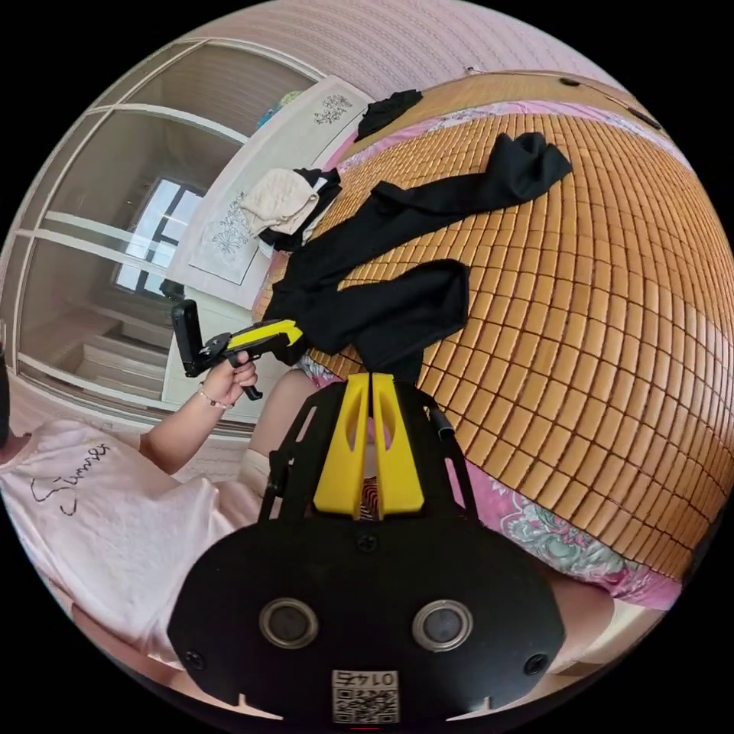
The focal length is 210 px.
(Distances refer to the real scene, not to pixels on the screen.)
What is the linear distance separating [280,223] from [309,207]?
10.0 centimetres

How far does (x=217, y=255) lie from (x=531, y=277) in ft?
3.882

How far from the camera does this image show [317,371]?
0.437 m

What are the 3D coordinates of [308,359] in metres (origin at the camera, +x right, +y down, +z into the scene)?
(-0.134, -0.030, 0.464)

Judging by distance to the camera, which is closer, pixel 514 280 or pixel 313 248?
pixel 514 280

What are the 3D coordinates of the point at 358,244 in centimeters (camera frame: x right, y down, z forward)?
(-2.1, -27.1, 40.2)

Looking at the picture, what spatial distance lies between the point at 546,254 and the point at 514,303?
0.081m

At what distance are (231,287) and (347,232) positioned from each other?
78.9 centimetres

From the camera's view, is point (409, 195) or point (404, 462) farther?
point (409, 195)

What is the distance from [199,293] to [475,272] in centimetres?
120.2

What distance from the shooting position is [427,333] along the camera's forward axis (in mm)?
259

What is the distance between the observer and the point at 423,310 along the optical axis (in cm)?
27.1

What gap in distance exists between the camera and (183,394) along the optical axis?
3.094 feet

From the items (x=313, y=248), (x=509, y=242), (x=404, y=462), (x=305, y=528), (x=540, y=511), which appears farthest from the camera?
(x=313, y=248)

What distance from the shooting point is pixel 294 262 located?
0.622 meters

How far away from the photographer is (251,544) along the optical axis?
0.040m

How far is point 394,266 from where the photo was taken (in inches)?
13.53

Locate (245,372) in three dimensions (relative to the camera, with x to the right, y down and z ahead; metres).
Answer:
(-0.195, -0.001, 0.306)

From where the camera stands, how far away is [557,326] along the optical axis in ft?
0.541

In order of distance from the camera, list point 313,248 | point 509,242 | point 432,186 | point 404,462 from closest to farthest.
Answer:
point 404,462 < point 509,242 < point 432,186 < point 313,248

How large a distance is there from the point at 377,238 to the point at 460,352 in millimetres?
283

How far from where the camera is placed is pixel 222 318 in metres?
0.986
